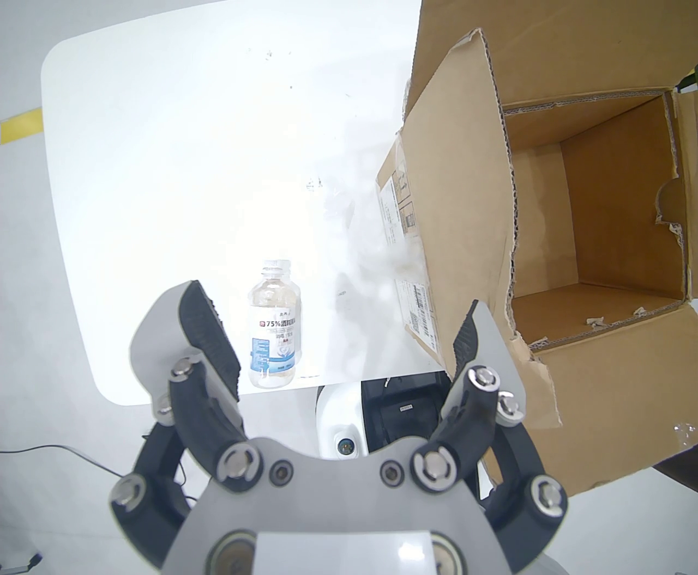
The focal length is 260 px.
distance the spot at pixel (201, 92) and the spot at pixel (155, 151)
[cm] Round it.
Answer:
11
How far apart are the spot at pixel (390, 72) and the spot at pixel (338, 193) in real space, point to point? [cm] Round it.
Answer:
19
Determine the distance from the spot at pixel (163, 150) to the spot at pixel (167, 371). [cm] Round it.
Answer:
42
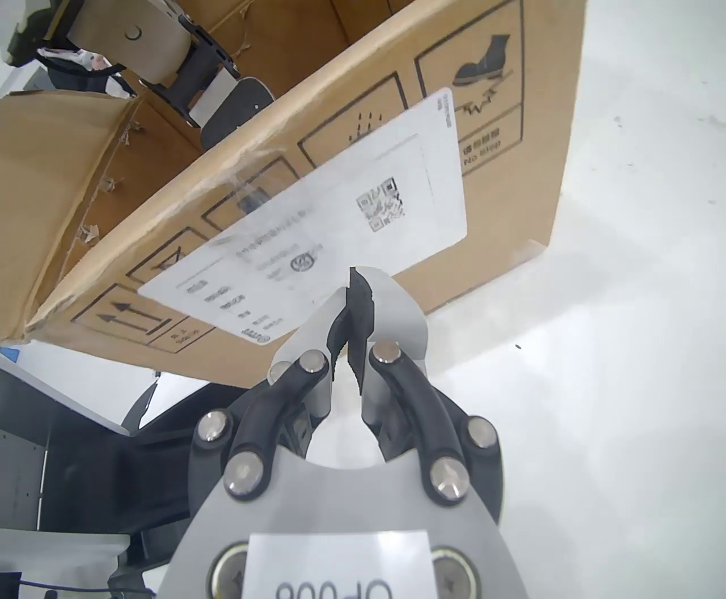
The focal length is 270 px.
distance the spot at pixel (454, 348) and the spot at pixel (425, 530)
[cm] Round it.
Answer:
14
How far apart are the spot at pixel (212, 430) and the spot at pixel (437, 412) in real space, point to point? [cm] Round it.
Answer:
6
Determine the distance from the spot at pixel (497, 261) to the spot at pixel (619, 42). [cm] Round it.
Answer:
28
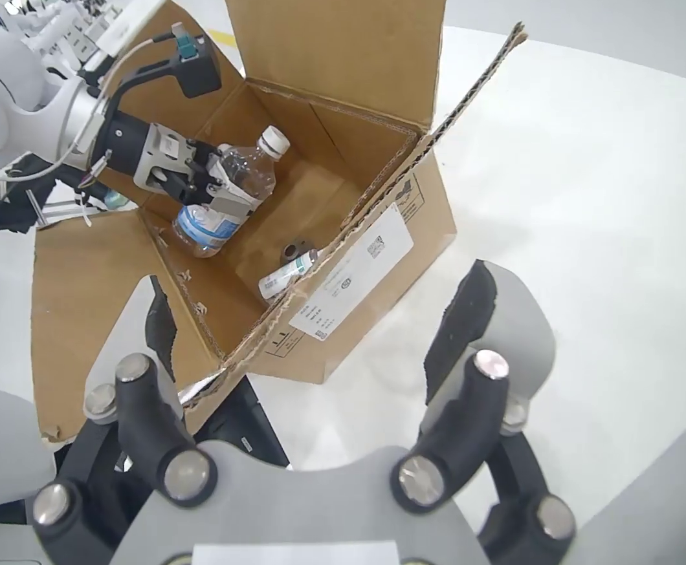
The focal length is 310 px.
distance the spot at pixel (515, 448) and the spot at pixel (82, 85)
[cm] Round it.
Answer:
37
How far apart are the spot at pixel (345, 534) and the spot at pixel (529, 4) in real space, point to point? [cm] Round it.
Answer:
192
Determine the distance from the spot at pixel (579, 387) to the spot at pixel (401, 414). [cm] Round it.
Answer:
15
